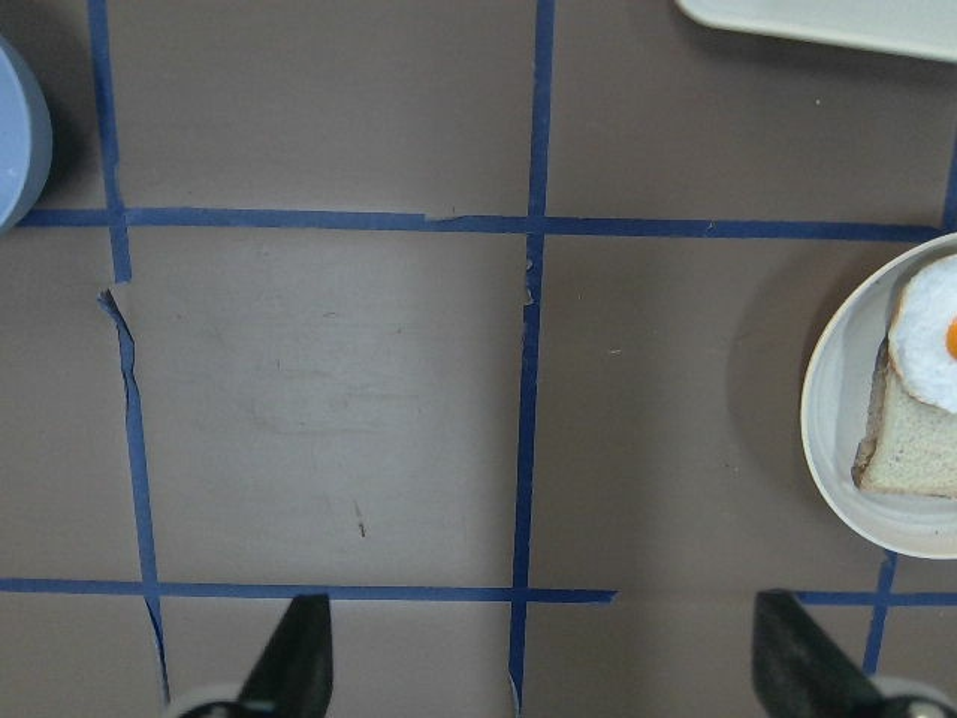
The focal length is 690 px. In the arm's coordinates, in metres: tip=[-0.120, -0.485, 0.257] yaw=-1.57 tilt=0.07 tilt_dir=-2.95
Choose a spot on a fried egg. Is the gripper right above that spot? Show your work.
Fried egg: at (921, 337)
Going straight down, the gripper lands at: (499, 375)
Offset right in the picture ≈ 0.238 m
Offset up in the picture ≈ 0.022 m
Picture right, in the arm's axes = (cos(yaw), sin(yaw)) = (cos(-1.57), sin(-1.57)) = (0.001, -1.000)
Picture up, in the arm's axes = (-sin(yaw), cos(yaw)) = (1.000, 0.001)
Move = offset right × picture right + offset up × picture up = 0.238 × (0.001, -1.000) + 0.022 × (1.000, 0.001) = (0.022, -0.238) m
Target = tip + move = (-0.120, -0.485) + (0.022, -0.238) = (-0.098, -0.723) m
Length of the move = √(0.022² + (-0.238)²) = 0.239 m
Lined up (within 0.02 m)? 0.239 ≥ 0.02, so no
